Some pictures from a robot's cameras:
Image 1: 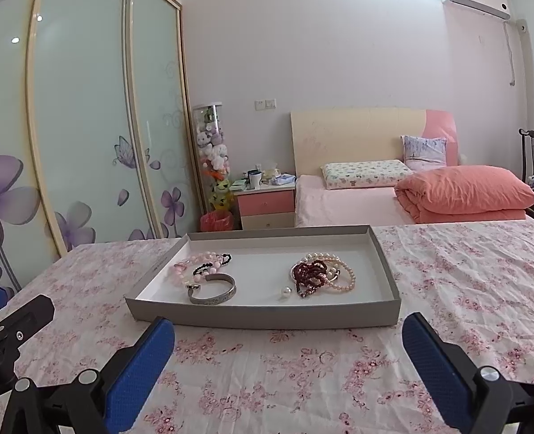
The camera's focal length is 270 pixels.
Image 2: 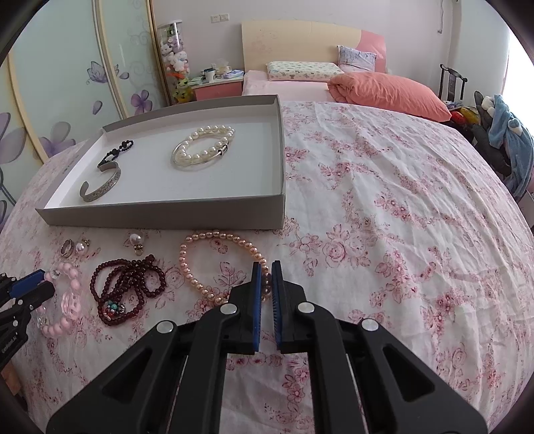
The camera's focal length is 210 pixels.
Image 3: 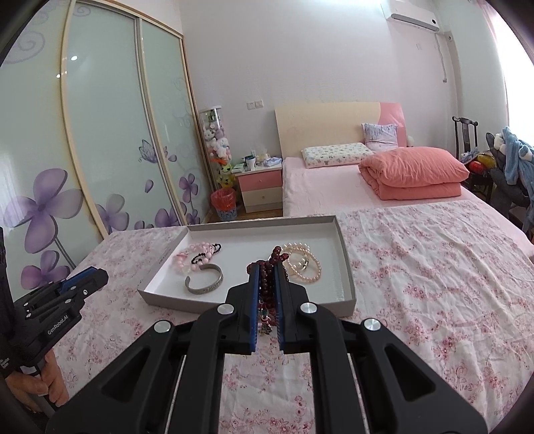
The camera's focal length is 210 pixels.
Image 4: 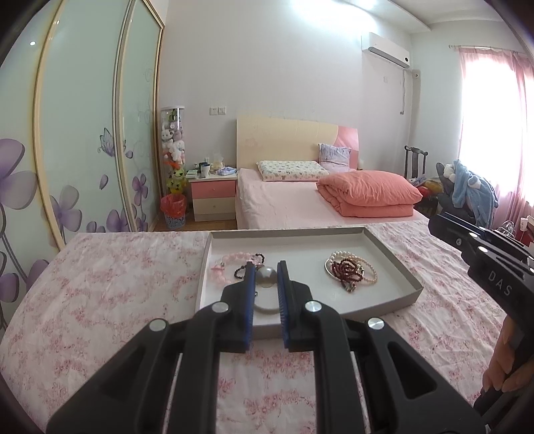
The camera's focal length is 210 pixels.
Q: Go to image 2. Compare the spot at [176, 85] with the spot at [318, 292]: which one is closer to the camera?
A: The spot at [318, 292] is nearer.
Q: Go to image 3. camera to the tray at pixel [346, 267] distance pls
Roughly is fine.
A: Roughly 11in.
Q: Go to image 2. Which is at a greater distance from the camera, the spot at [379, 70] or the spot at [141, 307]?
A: Probably the spot at [379, 70].
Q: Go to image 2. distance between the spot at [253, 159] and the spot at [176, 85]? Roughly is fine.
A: Roughly 81in.
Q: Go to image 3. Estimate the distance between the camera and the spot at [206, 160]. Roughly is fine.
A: Somewhere near 91in.
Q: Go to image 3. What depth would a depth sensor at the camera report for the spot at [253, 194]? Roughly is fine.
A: 83in, roughly.
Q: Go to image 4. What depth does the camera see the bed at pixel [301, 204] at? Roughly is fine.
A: I'd estimate 56in.
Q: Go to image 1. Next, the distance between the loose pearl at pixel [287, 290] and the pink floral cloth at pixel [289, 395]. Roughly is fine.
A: It's about 6in.
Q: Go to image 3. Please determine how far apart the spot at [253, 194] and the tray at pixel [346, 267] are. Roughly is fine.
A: Just about 74in.
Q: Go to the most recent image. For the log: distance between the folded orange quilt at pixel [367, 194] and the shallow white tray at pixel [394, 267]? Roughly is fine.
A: My estimate is 39in.
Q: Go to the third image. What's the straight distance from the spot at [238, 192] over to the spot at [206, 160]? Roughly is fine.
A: Approximately 23in.
